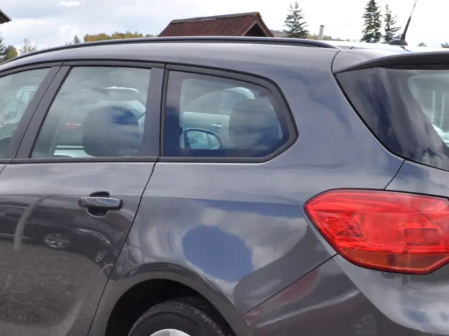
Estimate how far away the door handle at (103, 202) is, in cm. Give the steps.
Edge pixels: (78, 204), (122, 201)
Physical size ≈ 15.0 cm
Size in pixels = sqrt((122 - 78)^2 + (204 - 201)^2) = 44 px
Focal length ≈ 990 px
Depth = focal length * physical size / size in pixels = 990 * 15.0 / 44 = 337.5 cm
